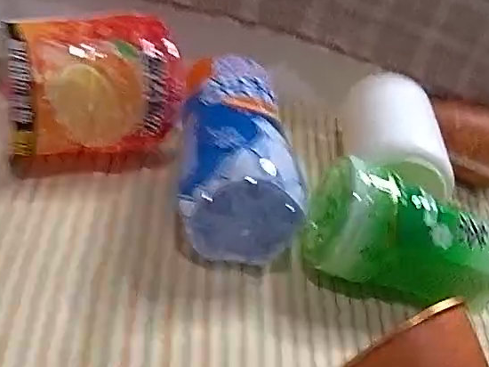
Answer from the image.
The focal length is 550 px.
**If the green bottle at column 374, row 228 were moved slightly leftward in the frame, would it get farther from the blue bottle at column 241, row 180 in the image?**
no

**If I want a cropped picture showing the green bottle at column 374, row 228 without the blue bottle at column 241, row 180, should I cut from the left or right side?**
left

